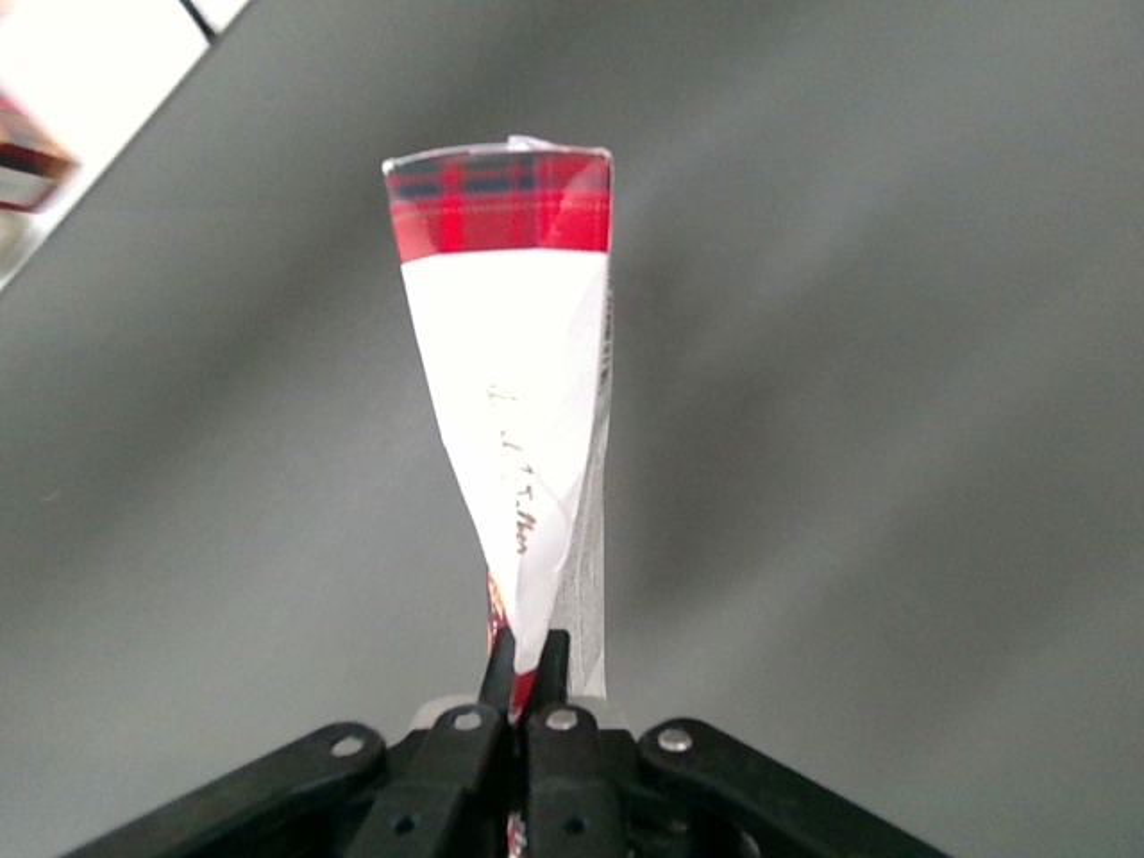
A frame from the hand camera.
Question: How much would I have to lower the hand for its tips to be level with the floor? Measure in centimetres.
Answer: roughly 23.9 centimetres

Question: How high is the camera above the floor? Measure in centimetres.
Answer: roughly 39.2 centimetres

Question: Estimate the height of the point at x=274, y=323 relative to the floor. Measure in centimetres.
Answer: roughly 0.0 centimetres

